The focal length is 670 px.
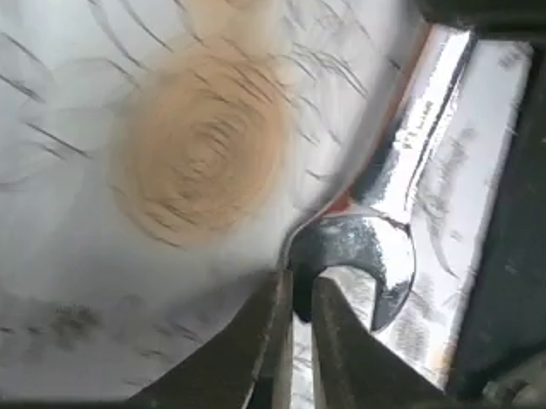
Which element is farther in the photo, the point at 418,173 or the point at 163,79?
the point at 418,173

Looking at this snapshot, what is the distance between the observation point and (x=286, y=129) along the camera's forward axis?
0.457 feet

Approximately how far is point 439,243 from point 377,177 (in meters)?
0.05

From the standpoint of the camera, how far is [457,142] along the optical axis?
18.5 centimetres

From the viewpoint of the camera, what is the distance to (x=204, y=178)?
0.13 metres

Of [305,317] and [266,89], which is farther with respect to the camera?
[305,317]

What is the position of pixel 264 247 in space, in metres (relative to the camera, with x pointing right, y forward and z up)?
(-0.002, 0.148, -0.009)

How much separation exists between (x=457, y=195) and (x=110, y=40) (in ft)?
0.40

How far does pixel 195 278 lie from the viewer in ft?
0.45

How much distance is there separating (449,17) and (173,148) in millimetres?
64

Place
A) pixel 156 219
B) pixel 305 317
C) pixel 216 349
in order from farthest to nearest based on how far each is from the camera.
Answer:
pixel 305 317 → pixel 156 219 → pixel 216 349

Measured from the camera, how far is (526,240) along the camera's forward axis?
247mm

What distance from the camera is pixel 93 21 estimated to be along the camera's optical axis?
0.10 m

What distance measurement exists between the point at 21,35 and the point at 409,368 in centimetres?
7.2

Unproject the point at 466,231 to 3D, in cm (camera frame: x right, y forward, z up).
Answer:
(6.0, 20.6, -0.9)

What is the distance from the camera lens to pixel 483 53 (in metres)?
0.18

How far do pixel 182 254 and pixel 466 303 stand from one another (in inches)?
5.30

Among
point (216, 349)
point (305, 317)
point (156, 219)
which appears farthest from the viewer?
point (305, 317)

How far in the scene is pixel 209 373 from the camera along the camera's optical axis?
0.296ft

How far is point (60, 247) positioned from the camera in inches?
4.49

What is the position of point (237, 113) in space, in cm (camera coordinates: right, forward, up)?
(-0.7, 12.9, 1.7)

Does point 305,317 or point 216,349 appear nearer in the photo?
point 216,349
